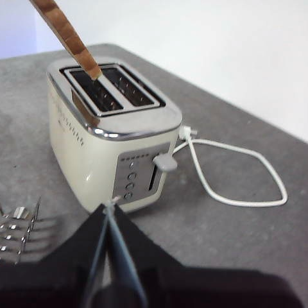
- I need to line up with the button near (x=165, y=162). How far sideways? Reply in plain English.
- 0.072 metres to the right, more or less.
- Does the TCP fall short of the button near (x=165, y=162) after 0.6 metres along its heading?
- no
